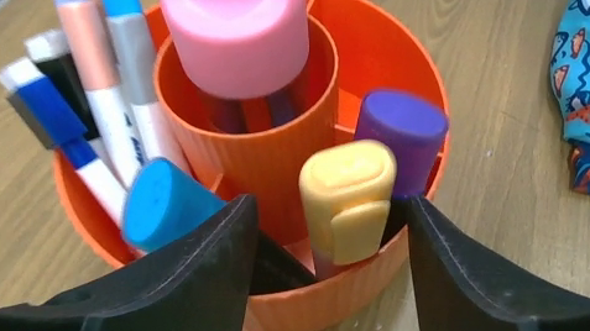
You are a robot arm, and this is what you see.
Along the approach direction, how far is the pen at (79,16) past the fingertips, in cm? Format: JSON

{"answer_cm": 5.7}

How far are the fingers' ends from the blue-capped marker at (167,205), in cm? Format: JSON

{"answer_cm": 4.8}

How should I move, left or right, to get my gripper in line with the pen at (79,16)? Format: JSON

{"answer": "left"}

